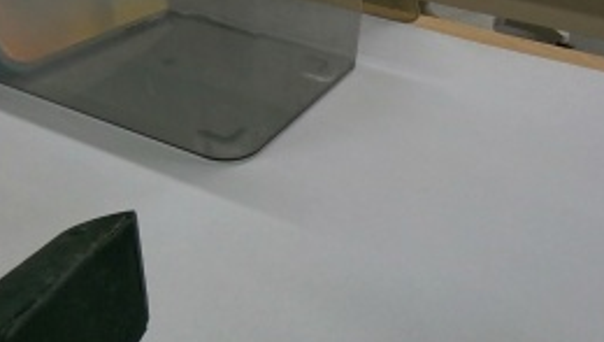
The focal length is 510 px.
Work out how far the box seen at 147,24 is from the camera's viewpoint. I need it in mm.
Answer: ~241 millimetres
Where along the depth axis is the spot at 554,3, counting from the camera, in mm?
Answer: ~1290 millimetres
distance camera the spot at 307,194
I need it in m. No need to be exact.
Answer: ~0.25 metres
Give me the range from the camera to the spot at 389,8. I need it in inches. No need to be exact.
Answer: ~18 inches
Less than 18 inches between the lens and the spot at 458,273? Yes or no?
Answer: yes
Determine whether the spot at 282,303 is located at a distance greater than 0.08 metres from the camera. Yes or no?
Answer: yes
